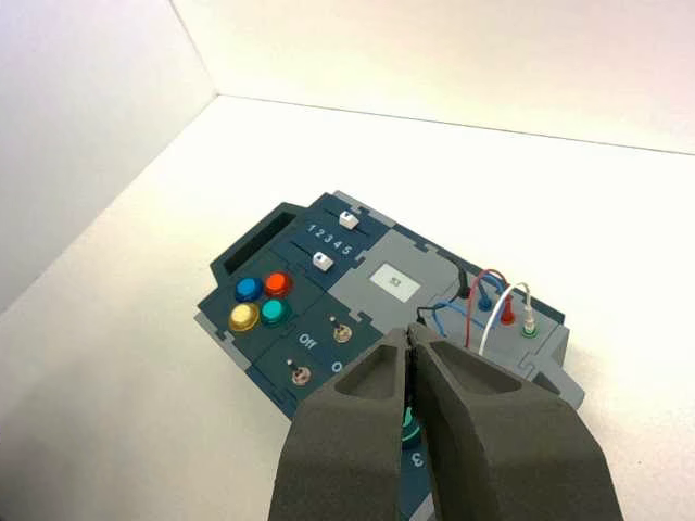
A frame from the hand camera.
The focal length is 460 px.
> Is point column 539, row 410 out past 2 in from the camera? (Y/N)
Y
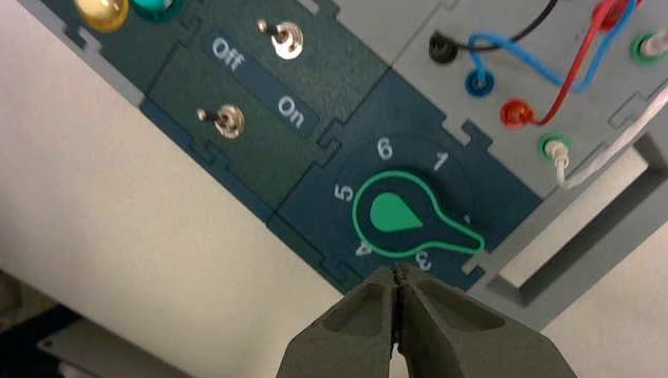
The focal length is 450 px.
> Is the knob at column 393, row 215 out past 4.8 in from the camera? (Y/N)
Y
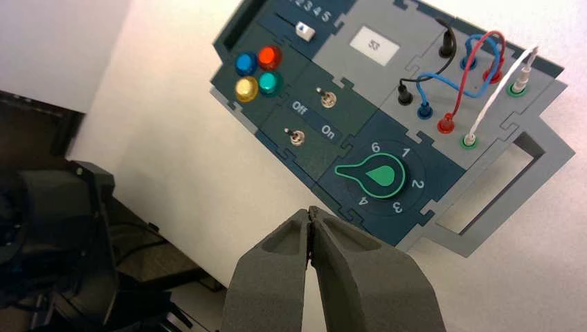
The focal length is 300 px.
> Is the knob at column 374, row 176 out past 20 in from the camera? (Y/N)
N
